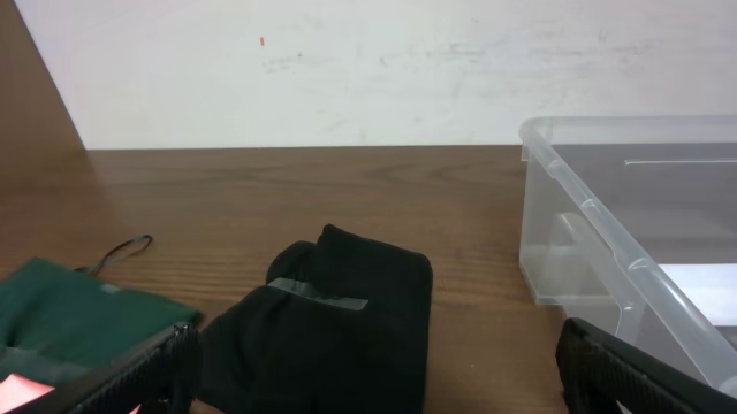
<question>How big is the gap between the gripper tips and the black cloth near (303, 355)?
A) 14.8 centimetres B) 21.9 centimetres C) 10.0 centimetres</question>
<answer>A</answer>
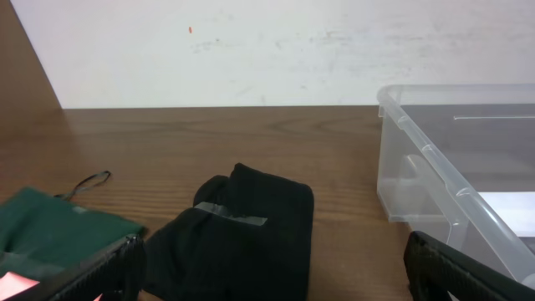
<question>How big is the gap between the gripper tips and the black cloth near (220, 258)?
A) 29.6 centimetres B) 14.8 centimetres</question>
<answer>B</answer>
